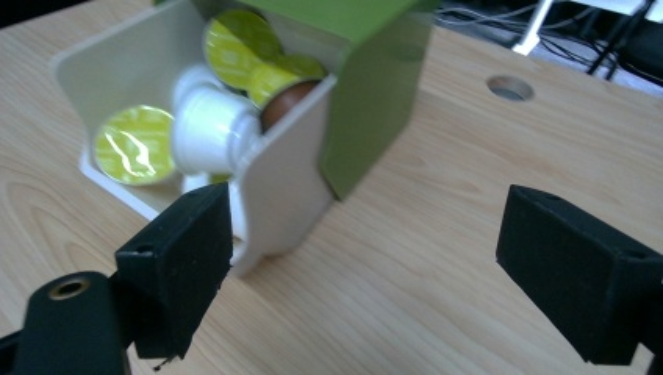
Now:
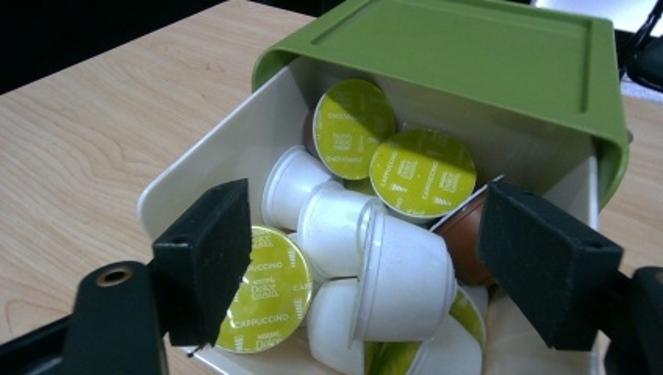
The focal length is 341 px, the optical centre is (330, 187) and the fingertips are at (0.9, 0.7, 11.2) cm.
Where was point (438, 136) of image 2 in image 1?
[307, 61]
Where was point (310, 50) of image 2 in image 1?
out of view
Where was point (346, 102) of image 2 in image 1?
[234, 27]
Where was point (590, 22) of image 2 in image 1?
out of view
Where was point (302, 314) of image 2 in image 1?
[173, 166]
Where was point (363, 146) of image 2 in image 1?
[248, 63]
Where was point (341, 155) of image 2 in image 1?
[229, 68]
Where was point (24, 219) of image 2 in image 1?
[13, 116]
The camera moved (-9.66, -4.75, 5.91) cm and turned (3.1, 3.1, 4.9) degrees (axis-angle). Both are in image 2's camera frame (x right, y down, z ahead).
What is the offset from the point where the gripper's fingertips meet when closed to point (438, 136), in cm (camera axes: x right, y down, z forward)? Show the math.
In image 1: (307, 61)
Lens distortion: small
Without the rotation = (307, 61) rotated by (-3.1, -3.1, -4.9) degrees = (279, 84)
Parallax in x = 279 − 438 = -159 px
Pixels from centre = 279 − 330 = -51 px
Depth = (focal length × move right − pixels from centre × move ahead) ÷ parallax = (341 × (-9.66) − (-51) × 5.91) ÷ (-159) = (-3294.06 − (-301.41)) ÷ (-159) = -2992.65 ÷ (-159) = 18.8 cm
Right of the camera = (x − centre x) × depth ÷ focal length = (438 − 330) × 18.8 ÷ 341 = 6.0 cm
Down from the camera = (y − centre y) × depth ÷ focal length = (136 − 187) × 18.8 ÷ 341 = -2.8 cm
From the fingertips = (right, down, depth) − fingertips = (6.0, -2.8, 18.8) − (0.9, 0.7, 11.2) = (5.1, -3.5, 7.6) cm
If I closed now, would that point be between the fingertips? no
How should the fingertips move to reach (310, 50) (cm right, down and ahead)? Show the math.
In image 1: out of view, so can't triangulate
Estimated depth ≈ 15.0 cm
Right of the camera = (x − centre x) × depth ÷ focal length = (310 − 330) × 15.0 ÷ 341 = -0.9 cm
Down from the camera = (y − centre y) × depth ÷ focal length = (50 − 187) × 15.0 ÷ 341 = -6.0 cm
From the fingertips = (right, down, depth) − fingertips = (-0.9, -6.0, 15.0) − (0.9, 0.7, 11.2) = (-1.8, -6.7, 3.8) cm
If I closed now, would that point be between the fingertips? no
